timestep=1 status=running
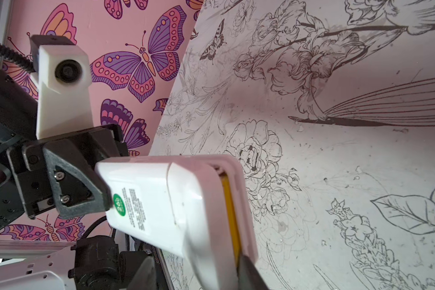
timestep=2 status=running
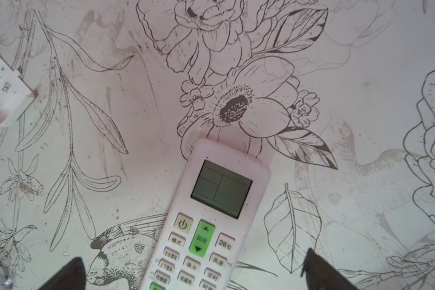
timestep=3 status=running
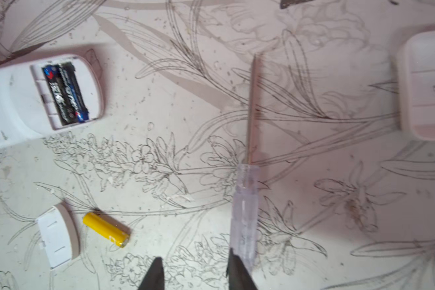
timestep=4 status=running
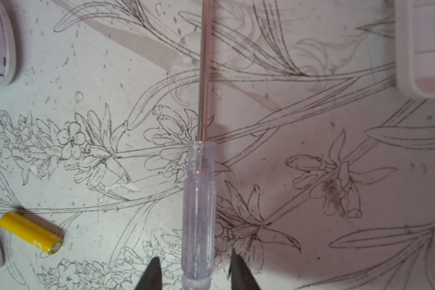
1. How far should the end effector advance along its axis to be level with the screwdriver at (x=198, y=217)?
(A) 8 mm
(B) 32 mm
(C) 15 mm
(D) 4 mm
B
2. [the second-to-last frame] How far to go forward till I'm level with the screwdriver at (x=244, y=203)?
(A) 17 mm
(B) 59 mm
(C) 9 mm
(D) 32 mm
B
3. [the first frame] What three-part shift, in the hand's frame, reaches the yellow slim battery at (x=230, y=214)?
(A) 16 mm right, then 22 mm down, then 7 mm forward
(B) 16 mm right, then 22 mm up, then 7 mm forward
B
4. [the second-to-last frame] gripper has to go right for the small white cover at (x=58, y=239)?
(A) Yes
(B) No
B
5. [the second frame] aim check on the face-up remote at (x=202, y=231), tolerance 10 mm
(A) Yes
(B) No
B
